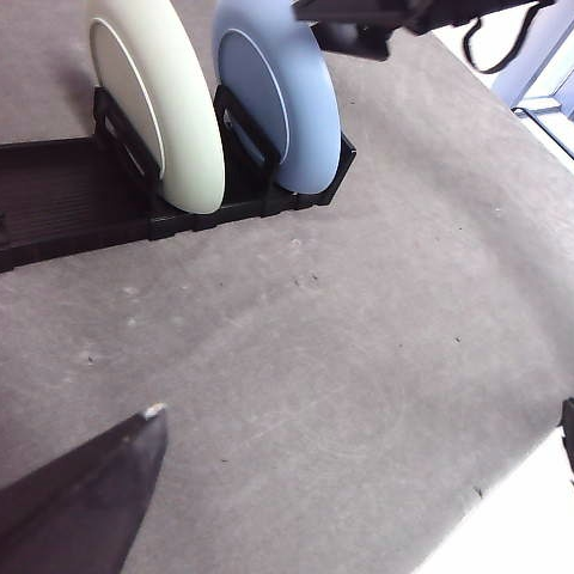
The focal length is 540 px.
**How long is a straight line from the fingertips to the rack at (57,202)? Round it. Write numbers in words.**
Forty-three centimetres.

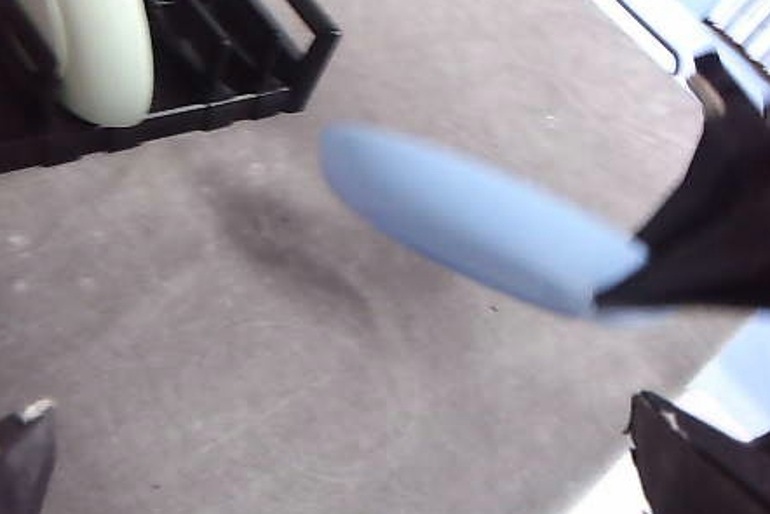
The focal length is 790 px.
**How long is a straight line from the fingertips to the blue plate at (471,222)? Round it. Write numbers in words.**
Twenty-nine centimetres.

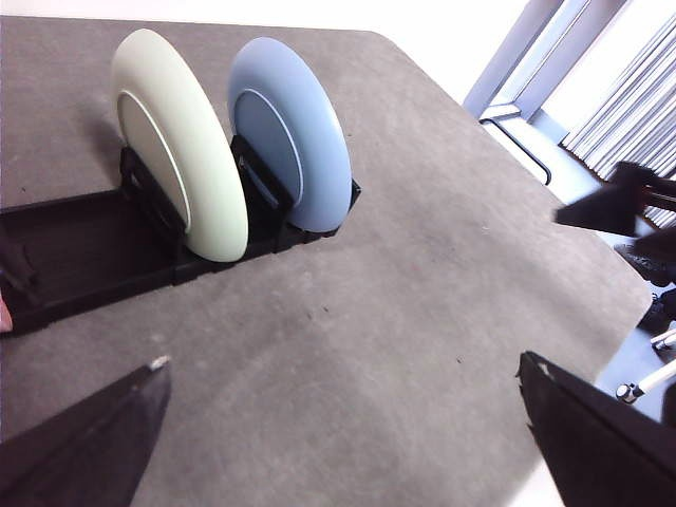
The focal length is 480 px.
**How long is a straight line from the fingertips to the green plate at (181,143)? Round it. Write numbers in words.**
Twenty-six centimetres.

